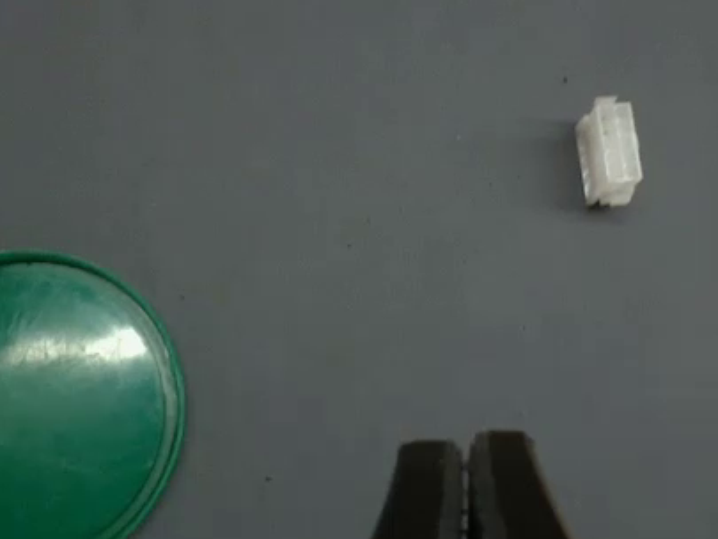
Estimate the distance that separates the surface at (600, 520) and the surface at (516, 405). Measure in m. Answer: I get 0.038 m.
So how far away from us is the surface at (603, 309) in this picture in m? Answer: It's about 0.306 m away.
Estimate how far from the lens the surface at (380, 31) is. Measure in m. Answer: Maybe 0.319 m.
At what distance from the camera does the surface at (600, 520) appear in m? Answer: It's roughly 0.296 m from the lens.
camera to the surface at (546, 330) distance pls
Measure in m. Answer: 0.305 m from the camera.
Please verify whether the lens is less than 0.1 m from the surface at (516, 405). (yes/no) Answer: No.
